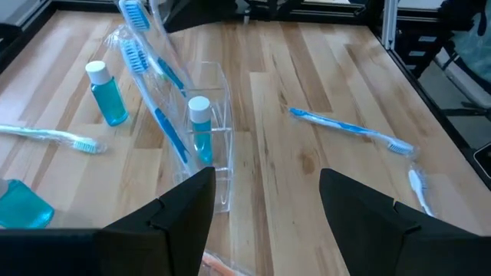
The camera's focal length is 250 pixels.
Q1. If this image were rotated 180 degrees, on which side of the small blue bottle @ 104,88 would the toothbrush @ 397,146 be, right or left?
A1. Left

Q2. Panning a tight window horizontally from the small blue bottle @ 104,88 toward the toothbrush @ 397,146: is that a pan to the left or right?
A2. Right

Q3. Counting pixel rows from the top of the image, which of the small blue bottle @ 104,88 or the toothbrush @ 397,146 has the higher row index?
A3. The toothbrush

